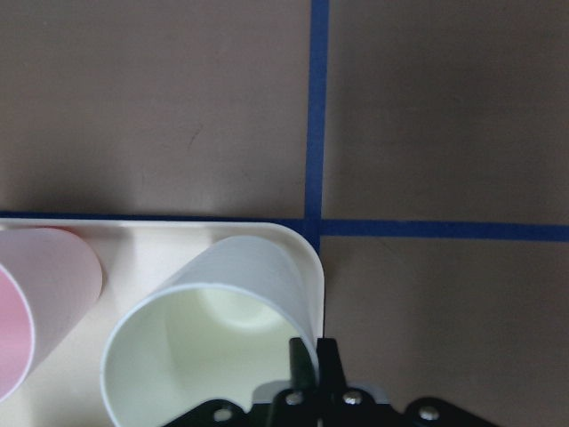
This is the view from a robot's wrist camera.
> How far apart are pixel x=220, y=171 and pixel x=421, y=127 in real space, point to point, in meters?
About 0.12 m, straight-line.
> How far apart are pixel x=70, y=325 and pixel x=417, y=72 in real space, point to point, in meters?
About 0.23 m, straight-line.
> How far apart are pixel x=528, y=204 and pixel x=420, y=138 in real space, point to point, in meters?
About 0.07 m, straight-line.
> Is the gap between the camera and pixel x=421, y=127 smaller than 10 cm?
No.
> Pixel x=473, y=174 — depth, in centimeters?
Its depth is about 24 cm.
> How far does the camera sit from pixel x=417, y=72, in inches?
It's about 9 in away.
